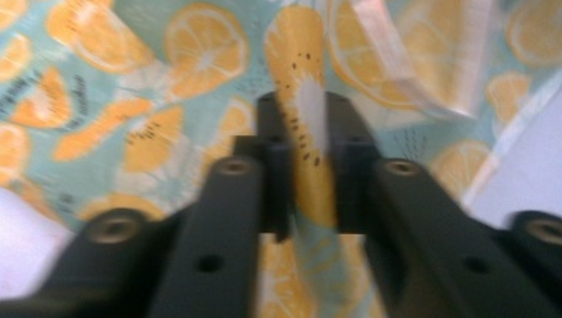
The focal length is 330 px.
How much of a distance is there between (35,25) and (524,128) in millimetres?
274

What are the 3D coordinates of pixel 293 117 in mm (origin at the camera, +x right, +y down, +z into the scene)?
(3, -12, 93)

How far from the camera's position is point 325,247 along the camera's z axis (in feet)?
0.317

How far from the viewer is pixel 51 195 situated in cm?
14.6

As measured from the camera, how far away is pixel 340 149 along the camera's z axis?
0.086 meters

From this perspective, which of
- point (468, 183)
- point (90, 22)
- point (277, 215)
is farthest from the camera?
point (90, 22)

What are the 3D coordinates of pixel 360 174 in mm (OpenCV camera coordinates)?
(20, 4, 86)

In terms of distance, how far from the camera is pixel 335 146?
0.088 m

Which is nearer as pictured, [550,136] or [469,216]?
[469,216]

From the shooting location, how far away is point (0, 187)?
17.3cm

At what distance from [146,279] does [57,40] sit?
186 millimetres

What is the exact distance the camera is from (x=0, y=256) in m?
0.161

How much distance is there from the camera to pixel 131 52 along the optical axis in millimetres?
178

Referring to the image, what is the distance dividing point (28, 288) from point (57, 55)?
0.122 meters

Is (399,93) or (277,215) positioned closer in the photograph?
(277,215)

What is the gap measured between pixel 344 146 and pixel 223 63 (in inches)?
4.38

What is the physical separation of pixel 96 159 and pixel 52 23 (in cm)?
9.9

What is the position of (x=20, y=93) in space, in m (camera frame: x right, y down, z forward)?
(-0.139, -0.035, 0.173)

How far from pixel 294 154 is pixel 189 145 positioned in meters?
0.084

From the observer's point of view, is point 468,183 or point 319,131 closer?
point 319,131

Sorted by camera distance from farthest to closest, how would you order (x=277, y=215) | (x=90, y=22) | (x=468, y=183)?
(x=90, y=22)
(x=468, y=183)
(x=277, y=215)

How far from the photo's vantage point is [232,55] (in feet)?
0.572

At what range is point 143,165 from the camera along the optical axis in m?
0.156
